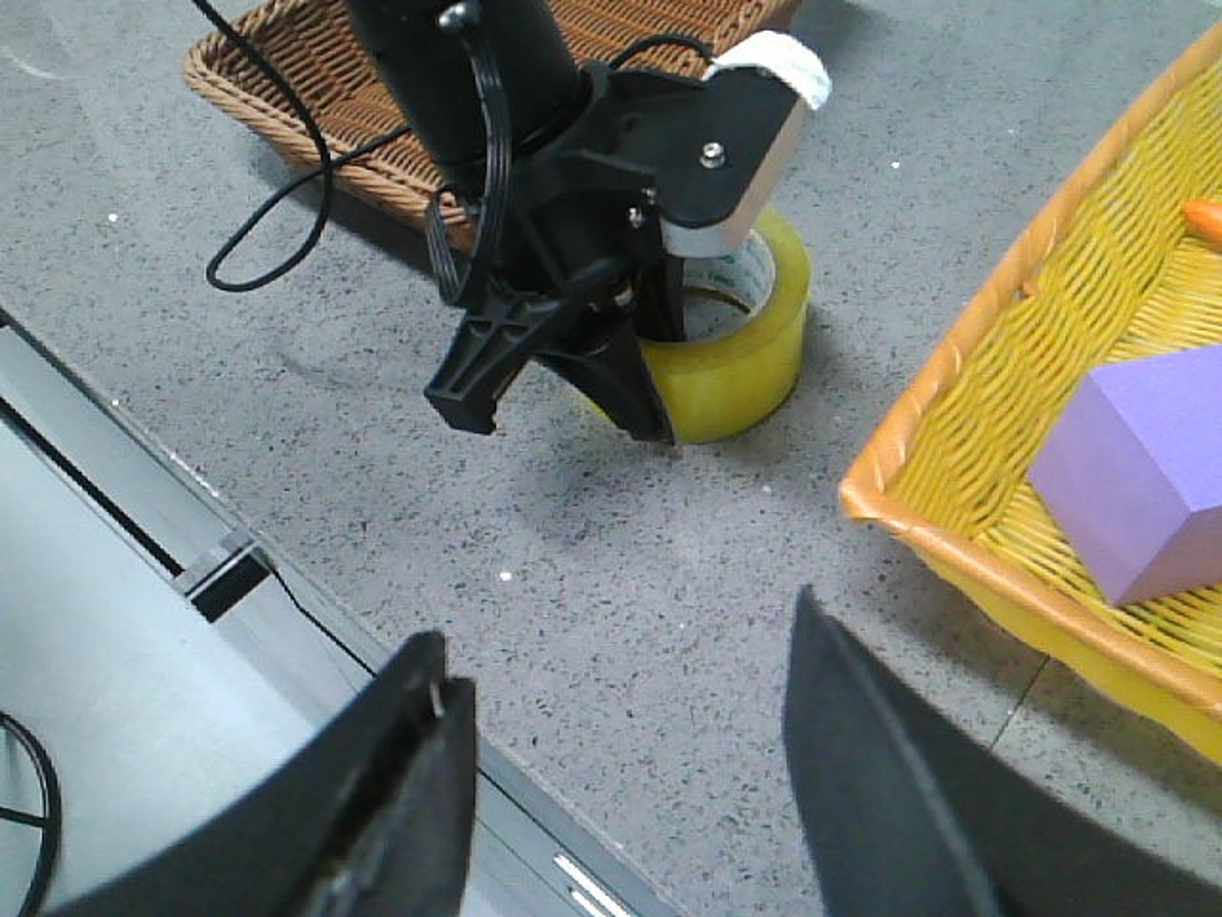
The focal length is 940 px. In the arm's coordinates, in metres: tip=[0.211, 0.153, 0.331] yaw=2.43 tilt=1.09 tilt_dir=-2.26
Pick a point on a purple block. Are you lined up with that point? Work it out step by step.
Purple block: at (1127, 472)
Spot straight below the gripper: below the picture
Error right in the picture ≈ 0.157 m
Error up in the picture ≈ 0.141 m
Picture right, in the arm's axes = (cos(yaw), sin(yaw)) = (cos(2.43), sin(2.43)) = (-0.757, 0.653)
Picture up, in the arm's axes = (-sin(yaw), cos(yaw)) = (-0.653, -0.757)
Move = error right * picture right + error up * picture up = 0.157 * (-0.757, 0.653) + 0.141 * (-0.653, -0.757) = (-0.211, -0.004) m
Goal = tip + move = (0.211, 0.153) + (-0.211, -0.004) = (0.000, 0.149) m
Length of the move = sqrt((-0.211)^2 + (-0.004)^2) = 0.211 m
Lined up (within 0.02 m)? 0.211 >= 0.02, so no
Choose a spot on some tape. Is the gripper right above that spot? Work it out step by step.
Tape: at (718, 383)
Spot straight below the gripper: below the picture
Error right in the picture ≈ 0.033 m
Error up in the picture ≈ 0.213 m
Picture right, in the arm's axes = (cos(yaw), sin(yaw)) = (cos(2.43), sin(2.43)) = (-0.757, 0.653)
Picture up, in the arm's axes = (-sin(yaw), cos(yaw)) = (-0.653, -0.757)
Move = error right * picture right + error up * picture up = 0.033 * (-0.757, 0.653) + 0.213 * (-0.653, -0.757) = (-0.164, -0.140) m
Goal = tip + move = (0.211, 0.153) + (-0.164, -0.140) = (0.047, 0.013) m
Length of the move = sqrt((-0.164)^2 + (-0.140)^2) = 0.216 m
Lined up (within 0.02 m)? 0.216 >= 0.02, so no
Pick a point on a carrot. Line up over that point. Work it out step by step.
Carrot: at (1203, 214)
Spot straight below the gripper: below the picture
Error right in the picture ≈ 0.266 m
Error up in the picture ≈ 0.316 m
Picture right, in the arm's axes = (cos(yaw), sin(yaw)) = (cos(2.43), sin(2.43)) = (-0.757, 0.653)
Picture up, in the arm's axes = (-sin(yaw), cos(yaw)) = (-0.653, -0.757)
Move = error right * picture right + error up * picture up = 0.266 * (-0.757, 0.653) + 0.316 * (-0.653, -0.757) = (-0.408, -0.066) m
Goal = tip + move = (0.211, 0.153) + (-0.408, -0.066) = (-0.197, 0.087) m
Length of the move = sqrt((-0.408)^2 + (-0.066)^2) = 0.413 m
Lined up before the move (within 0.02 m)? 0.413 >= 0.02, so no
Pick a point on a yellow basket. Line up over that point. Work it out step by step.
Yellow basket: at (1104, 281)
Spot straight below the gripper: below the picture
Error right in the picture ≈ 0.204 m
Error up in the picture ≈ 0.270 m
Picture right, in the arm's axes = (cos(yaw), sin(yaw)) = (cos(2.43), sin(2.43)) = (-0.757, 0.653)
Picture up, in the arm's axes = (-sin(yaw), cos(yaw)) = (-0.653, -0.757)
Move = error right * picture right + error up * picture up = 0.204 * (-0.757, 0.653) + 0.270 * (-0.653, -0.757) = (-0.331, -0.071) m
Goal = tip + move = (0.211, 0.153) + (-0.331, -0.071) = (-0.120, 0.082) m
Length of the move = sqrt((-0.331)^2 + (-0.071)^2) = 0.339 m
Lined up before the move (within 0.02 m)? 0.339 >= 0.02, so no
